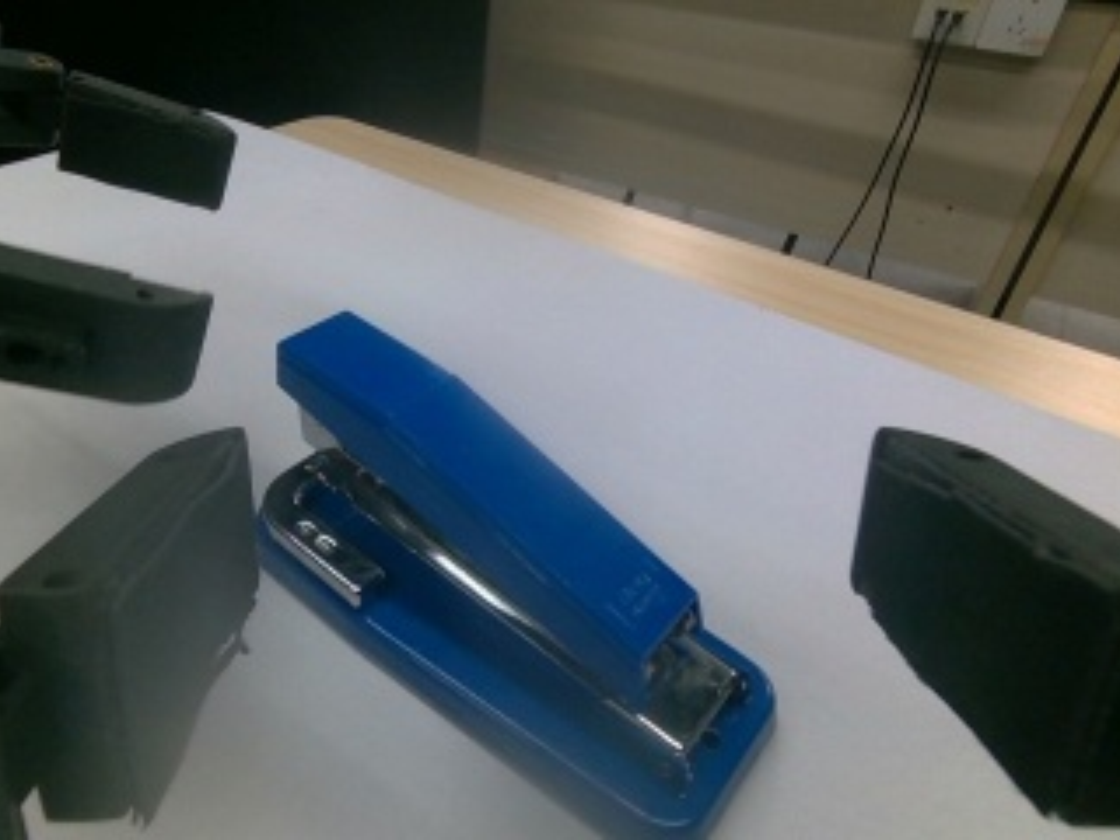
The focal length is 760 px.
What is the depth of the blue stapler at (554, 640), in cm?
17.3
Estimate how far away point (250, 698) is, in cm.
17.2
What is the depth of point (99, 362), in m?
0.134
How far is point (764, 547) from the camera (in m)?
0.209
